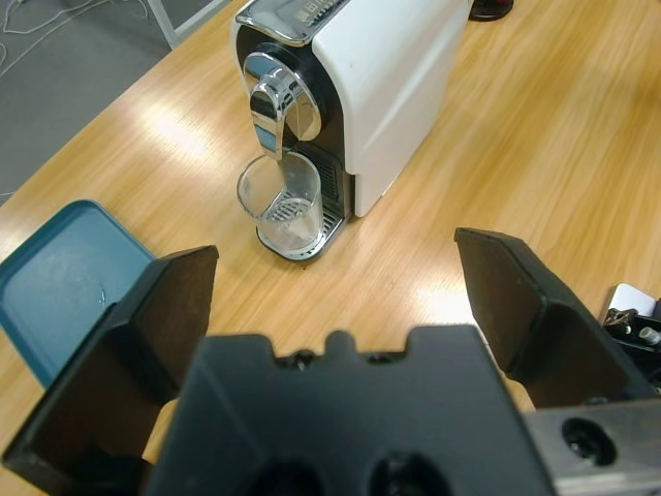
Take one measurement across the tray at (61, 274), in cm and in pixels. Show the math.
Real size ≈ 17.1 cm
Opposite edges: (12, 340), (113, 220)
Size in pixels = sqrt((113 - 12)^2 + (340 - 220)^2) = 157 px
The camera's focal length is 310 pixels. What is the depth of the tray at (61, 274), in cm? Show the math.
Depth = focal length * real size / size in pixels = 310 * 17.1 / 157 = 33.8 cm
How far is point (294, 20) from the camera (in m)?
0.171
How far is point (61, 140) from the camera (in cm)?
142.1
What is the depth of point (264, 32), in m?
0.179
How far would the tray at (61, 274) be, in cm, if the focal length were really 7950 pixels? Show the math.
Depth = focal length * real size / size in pixels = 7950 * 17.1 / 157 = 865.9 cm
